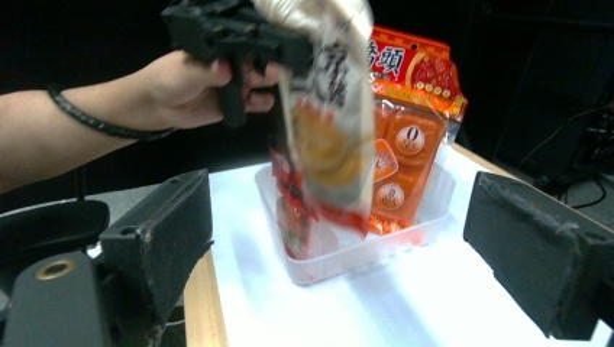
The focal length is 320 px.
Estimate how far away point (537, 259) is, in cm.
6.5
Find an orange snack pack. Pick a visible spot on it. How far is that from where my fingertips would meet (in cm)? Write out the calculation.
Where the fingertips would meet: at (331, 191), depth ≈ 11.2 cm
Orange snack pack: at (420, 101), depth ≈ 40.7 cm
Ahead = object depth − fingertip depth = 40.7 − 11.2 = 29.5 cm
Right of the fingertips ≈ 13.9 cm
Down from the fingertips ≈ -9.9 cm
Distance = √(ahead² + right² + down²) = √(29.5² + 13.9² + (-9.9)²) = 34.1 cm
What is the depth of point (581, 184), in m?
1.570
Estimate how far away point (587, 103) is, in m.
1.215
